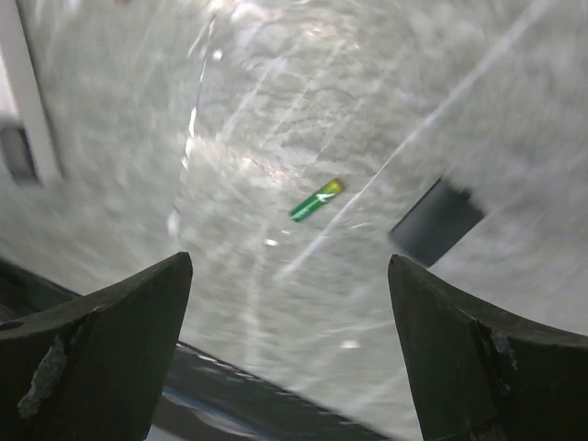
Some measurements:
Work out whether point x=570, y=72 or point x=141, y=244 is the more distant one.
Point x=141, y=244

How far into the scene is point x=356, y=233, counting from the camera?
26.7 centimetres

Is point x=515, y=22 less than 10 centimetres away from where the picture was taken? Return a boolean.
False

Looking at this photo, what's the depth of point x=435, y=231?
24.7 centimetres

